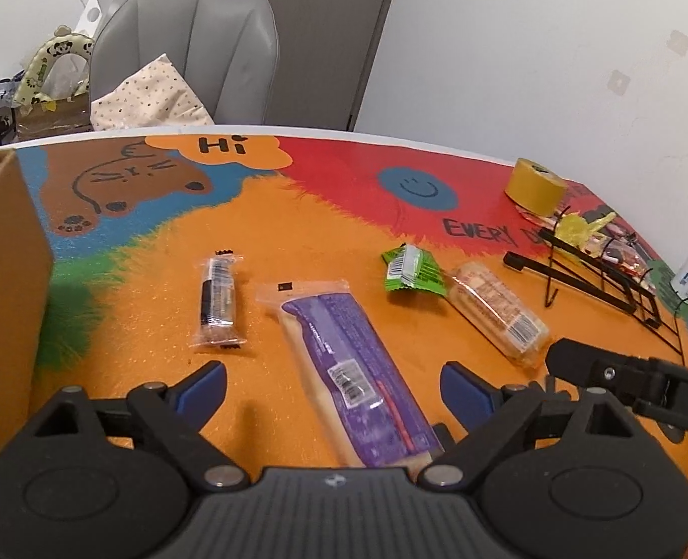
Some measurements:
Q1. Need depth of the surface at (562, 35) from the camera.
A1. It's about 70.5 centimeters away.

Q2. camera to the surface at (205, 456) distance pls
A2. It's roughly 6.5 centimeters from the lens.

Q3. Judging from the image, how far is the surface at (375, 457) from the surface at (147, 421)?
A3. It comes to 10.3 centimeters.

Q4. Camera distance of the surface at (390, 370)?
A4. The camera is 18.3 centimeters from the surface at (390, 370).

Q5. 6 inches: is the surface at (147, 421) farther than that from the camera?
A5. No

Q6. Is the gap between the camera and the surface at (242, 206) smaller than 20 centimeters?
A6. No

